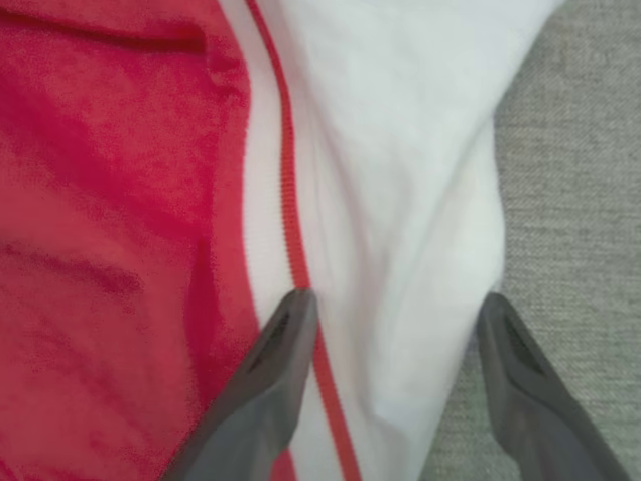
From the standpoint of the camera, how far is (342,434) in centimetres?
10.0

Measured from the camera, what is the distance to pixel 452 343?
0.098 m

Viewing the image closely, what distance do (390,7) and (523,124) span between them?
0.038m

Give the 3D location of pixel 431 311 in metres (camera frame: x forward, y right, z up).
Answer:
(0.098, 0.023, -0.014)

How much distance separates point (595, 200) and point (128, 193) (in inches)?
4.02

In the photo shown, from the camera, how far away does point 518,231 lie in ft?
0.338

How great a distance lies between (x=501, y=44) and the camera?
10.2 cm

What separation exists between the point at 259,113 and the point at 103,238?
4.2 centimetres

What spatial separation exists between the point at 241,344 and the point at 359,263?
2.9 cm

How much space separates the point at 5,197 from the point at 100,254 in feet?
0.076

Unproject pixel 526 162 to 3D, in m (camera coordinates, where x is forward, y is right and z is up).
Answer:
(0.106, 0.045, 0.017)

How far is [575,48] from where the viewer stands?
110mm

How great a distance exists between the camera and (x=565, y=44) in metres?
0.111

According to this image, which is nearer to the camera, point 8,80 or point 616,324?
point 616,324

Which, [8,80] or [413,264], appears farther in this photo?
[8,80]

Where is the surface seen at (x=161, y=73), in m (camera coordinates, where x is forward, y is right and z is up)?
(0.119, -0.036, 0.038)

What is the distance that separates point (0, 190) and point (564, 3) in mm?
132

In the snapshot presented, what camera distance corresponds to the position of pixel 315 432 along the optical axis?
0.329 ft

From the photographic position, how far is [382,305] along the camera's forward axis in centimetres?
9.8

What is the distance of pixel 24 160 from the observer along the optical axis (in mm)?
112
